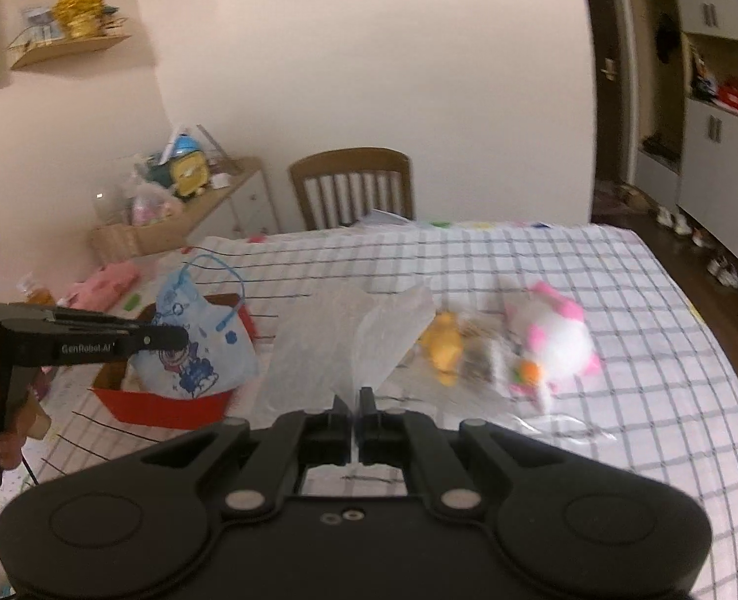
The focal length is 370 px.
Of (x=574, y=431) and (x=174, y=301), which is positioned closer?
(x=174, y=301)

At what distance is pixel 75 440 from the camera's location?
0.36m

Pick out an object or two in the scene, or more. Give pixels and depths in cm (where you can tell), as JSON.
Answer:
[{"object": "open red box", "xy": [166, 409], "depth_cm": 35.2}, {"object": "cluttered side cabinet", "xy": [206, 205], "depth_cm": 99.1}, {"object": "yellow plush", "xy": [444, 348], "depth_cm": 36.8}, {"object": "translucent plastic bag", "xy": [348, 338]}, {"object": "table", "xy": [634, 289], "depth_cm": 44.5}, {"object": "wooden chair", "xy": [353, 186], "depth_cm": 129.7}]

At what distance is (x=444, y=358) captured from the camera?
36.3cm

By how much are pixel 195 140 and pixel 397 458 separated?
4.771 feet

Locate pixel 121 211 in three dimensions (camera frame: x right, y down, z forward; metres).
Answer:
(-0.682, -0.253, 0.826)

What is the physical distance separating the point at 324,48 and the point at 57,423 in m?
1.28

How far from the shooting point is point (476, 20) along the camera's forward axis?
92.3cm

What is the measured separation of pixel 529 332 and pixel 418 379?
133mm

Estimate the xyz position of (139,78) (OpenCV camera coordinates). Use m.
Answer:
(-0.849, -0.847, 0.989)

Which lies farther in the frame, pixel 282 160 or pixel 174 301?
pixel 282 160

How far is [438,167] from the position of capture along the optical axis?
1.27 m

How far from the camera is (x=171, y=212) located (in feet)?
3.03

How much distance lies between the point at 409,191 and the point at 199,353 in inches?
39.70

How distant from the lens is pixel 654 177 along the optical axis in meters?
2.10

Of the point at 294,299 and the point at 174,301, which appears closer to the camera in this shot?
the point at 174,301

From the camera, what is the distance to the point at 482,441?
78mm

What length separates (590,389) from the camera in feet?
1.09
